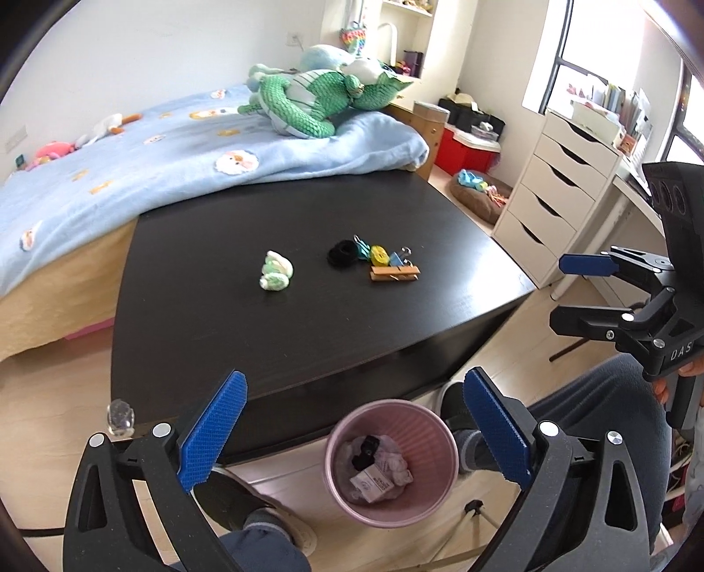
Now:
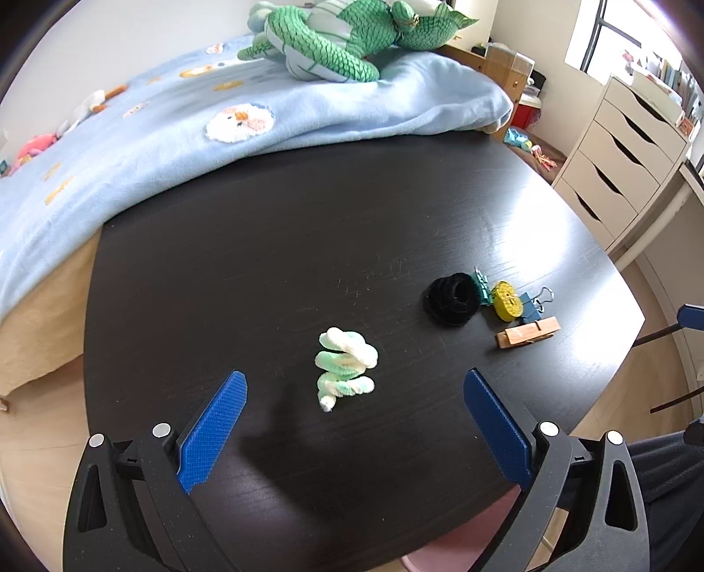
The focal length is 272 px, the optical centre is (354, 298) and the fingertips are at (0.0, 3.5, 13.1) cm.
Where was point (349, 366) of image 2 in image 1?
[276, 266]
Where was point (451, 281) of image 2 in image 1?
[341, 243]
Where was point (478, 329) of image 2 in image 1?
[359, 271]
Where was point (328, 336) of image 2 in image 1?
[268, 253]
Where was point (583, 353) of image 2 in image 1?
[444, 292]
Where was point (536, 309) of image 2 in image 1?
[399, 260]
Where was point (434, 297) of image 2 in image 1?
[331, 252]
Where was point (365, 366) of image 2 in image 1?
[283, 269]
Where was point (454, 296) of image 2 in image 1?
[340, 249]
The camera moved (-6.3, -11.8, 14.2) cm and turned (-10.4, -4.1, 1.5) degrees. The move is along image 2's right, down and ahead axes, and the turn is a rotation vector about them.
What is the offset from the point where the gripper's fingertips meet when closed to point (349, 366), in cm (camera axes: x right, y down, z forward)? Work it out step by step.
In image 1: (276, 266)
Lens distortion: small
With the camera's turn undone = (276, 266) rotated by (10.4, 4.1, -1.5) degrees = (293, 217)
Parallax in y = 217 - 366 = -149 px
Pixels from centre = 217 - 298 = -81 px
Depth = (focal length * move down - pixels from centre * move ahead) / parallax = (272 * (-11.8) - (-81) * 14.2) / (-149) = (-3209.6 - (-1150.2)) / (-149) = -2059.4 / (-149) = 13.8 cm
Right of the camera = (x - centre x) * depth / focal length = (349 - 354) * 13.8 / 272 = -0.3 cm
Down from the camera = (y - centre y) * depth / focal length = (366 - 298) * 13.8 / 272 = 3.5 cm
Offset = (right, down, depth) - fingertips = (-0.3, 3.5, 13.8) - (0.0, 3.5, 13.1) = (-0.3, 0.0, 0.7) cm
If I closed now, would that point be between the fingertips? maybe
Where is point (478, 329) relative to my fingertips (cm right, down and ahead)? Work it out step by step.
In image 1: (359, 271)
Lens distortion: small
With the camera's turn undone = (359, 271) rotated by (10.4, 4.1, -1.5) degrees = (378, 219)
Parallax in y = 219 - 329 = -110 px
Pixels from centre = 219 - 298 = -79 px
Depth = (focal length * move down - pixels from centre * move ahead) / parallax = (272 * (-11.8) - (-79) * 14.2) / (-110) = (-3209.6 - (-1121.8)) / (-110) = -2087.8 / (-110) = 19.0 cm
Right of the camera ~ 9.5 cm
Down from the camera ~ 2.4 cm
Offset = (right, down, depth) - fingertips = (9.5, 2.4, 19.0) - (0.0, 3.5, 13.1) = (9.5, -1.1, 5.9) cm
If I closed now, would that point be between the fingertips? no
